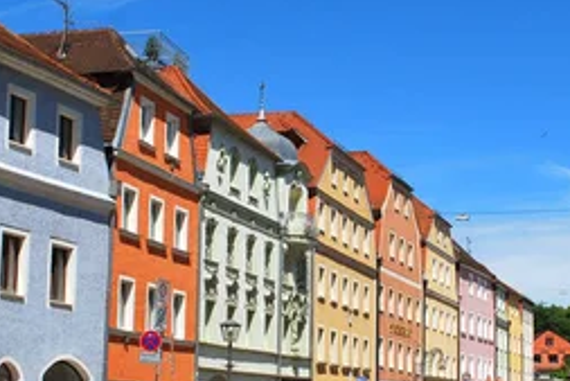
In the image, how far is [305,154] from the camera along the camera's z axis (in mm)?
60558

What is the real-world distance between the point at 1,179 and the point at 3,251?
1886 millimetres

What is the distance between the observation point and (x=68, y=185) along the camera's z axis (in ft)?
114

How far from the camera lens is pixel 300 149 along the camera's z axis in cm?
6082

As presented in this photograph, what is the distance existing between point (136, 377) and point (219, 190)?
32.4 ft

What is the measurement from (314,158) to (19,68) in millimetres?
28969

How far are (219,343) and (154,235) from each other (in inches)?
251

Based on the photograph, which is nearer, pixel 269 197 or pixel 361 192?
pixel 269 197

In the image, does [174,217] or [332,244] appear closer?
[174,217]

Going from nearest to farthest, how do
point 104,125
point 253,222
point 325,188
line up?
point 104,125 < point 253,222 < point 325,188

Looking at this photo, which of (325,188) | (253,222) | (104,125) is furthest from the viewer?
(325,188)

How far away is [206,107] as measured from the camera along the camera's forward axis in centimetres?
4787

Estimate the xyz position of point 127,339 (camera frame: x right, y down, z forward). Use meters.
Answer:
(-4.53, 4.28, 38.19)

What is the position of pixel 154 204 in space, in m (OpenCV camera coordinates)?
(-4.01, 0.42, 40.94)

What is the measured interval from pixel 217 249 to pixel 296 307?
345 inches

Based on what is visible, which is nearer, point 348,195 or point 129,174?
point 129,174

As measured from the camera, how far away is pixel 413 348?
75.6m

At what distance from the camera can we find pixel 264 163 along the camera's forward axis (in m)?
52.1

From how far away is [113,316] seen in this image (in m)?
37.6

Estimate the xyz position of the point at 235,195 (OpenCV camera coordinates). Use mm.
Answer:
(-1802, 169, 48452)

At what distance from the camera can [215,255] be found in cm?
4604

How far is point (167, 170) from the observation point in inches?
1642

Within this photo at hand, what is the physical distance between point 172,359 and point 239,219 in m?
8.44
